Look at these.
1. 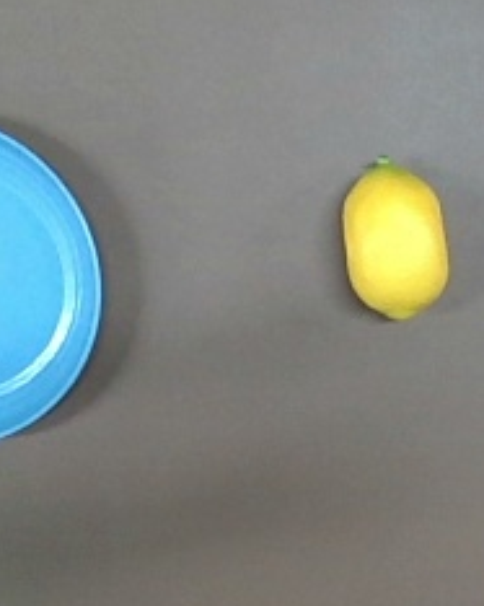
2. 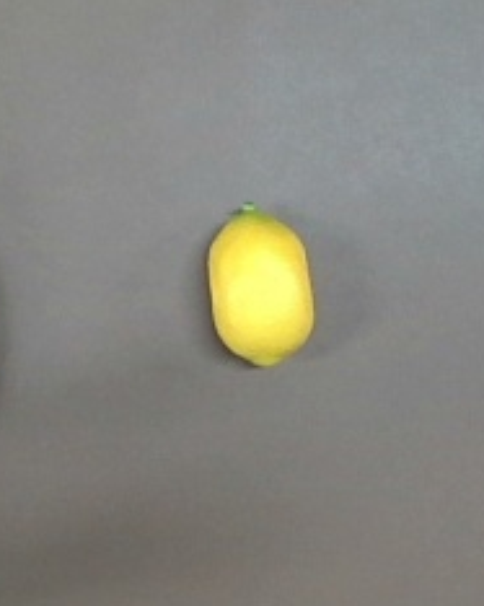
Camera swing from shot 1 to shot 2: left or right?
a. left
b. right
b

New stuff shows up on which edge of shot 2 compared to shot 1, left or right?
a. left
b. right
b

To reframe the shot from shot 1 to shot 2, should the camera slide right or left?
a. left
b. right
b

